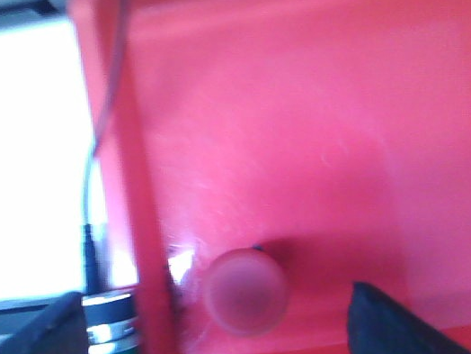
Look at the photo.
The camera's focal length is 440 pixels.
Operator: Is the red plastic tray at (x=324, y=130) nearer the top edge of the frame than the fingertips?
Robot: yes
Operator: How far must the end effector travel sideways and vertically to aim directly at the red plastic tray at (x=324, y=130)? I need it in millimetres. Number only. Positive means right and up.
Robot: (+61, +17)
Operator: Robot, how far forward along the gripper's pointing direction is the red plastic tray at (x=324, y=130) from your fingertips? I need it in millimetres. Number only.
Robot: 165
